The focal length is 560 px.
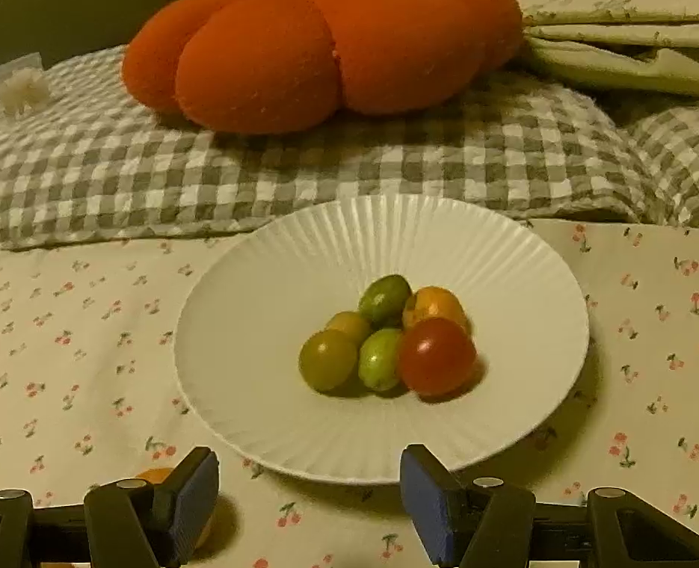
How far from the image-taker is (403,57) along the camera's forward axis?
364mm

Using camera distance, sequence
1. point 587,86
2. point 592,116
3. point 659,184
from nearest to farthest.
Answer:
point 659,184 < point 592,116 < point 587,86

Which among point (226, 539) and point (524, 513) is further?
point (226, 539)

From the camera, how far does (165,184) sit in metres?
0.42

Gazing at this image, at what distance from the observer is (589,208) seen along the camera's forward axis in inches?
13.37

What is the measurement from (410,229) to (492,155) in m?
0.10

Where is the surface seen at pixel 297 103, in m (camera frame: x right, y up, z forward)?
(-0.035, 0.127, 0.376)

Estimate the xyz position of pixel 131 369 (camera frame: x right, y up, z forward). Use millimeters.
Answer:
(-130, -50, 313)

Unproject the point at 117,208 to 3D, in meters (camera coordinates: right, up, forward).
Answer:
(-0.186, 0.063, 0.421)

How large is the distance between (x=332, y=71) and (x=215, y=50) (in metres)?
0.09

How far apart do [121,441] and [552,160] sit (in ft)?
1.11

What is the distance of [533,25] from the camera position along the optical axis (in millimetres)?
507

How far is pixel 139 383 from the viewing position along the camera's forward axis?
0.999ft

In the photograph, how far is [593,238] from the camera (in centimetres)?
33.7

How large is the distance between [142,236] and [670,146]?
1.463ft

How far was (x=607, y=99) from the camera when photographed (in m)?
0.52

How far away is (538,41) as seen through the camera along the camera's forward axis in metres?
0.50

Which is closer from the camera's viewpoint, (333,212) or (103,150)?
(333,212)

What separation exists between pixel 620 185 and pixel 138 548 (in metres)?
0.38

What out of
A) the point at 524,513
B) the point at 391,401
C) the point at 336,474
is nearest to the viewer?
the point at 524,513

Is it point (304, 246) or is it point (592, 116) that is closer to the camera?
point (304, 246)

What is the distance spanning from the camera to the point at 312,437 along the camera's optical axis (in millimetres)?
238

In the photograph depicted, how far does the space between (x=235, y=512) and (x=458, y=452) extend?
0.342 ft
